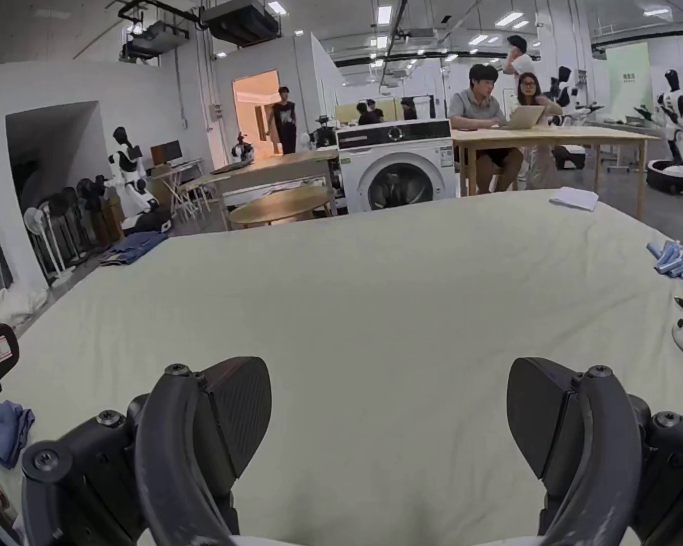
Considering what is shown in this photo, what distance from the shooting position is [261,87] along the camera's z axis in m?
5.456

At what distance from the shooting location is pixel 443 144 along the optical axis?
1233 mm

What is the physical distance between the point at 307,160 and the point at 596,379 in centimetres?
151.5

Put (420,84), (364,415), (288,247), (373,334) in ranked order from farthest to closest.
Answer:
(420,84) > (288,247) > (373,334) > (364,415)

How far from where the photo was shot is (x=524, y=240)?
57.0cm

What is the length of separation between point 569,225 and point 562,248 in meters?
0.155

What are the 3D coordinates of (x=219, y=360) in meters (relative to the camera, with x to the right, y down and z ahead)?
(-0.203, 0.148, 0.437)

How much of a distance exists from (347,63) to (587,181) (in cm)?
691.3

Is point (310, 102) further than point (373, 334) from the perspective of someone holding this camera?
Yes

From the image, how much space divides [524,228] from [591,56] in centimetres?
689.3

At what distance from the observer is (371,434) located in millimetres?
288

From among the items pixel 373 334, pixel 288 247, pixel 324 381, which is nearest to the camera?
pixel 324 381

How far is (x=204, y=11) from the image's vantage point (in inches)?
127.86

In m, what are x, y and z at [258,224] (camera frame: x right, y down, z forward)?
(-0.496, -0.274, 1.621)

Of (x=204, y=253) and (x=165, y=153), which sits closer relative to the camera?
(x=204, y=253)

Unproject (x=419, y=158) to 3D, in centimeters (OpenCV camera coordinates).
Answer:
(37.8, -56.8, 128.2)

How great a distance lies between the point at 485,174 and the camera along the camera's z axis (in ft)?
6.145

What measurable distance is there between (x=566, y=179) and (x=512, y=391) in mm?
4001

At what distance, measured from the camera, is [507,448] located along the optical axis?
226mm

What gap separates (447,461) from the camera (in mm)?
237

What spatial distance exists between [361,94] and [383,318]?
26.529ft

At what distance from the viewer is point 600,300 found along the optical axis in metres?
0.339

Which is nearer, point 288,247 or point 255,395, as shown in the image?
point 255,395
